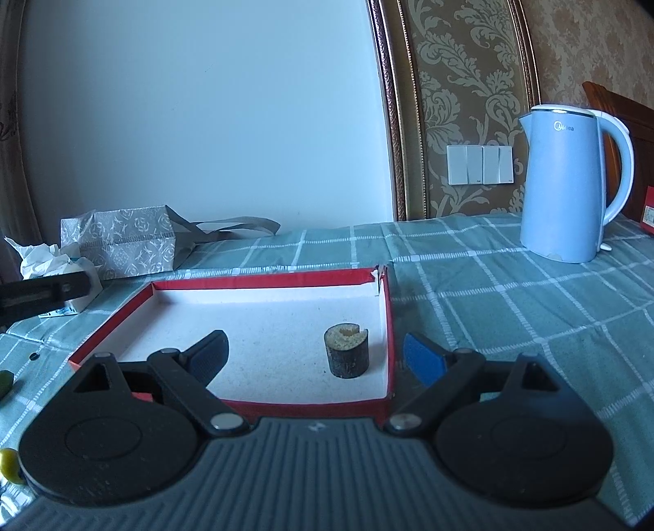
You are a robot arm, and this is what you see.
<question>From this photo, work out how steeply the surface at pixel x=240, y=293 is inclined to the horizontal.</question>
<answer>~64 degrees</answer>
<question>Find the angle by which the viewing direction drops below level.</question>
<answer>~25 degrees</answer>
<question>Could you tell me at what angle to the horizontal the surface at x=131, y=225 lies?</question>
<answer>~86 degrees</answer>
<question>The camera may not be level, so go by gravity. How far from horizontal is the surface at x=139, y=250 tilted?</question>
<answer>~58 degrees</answer>
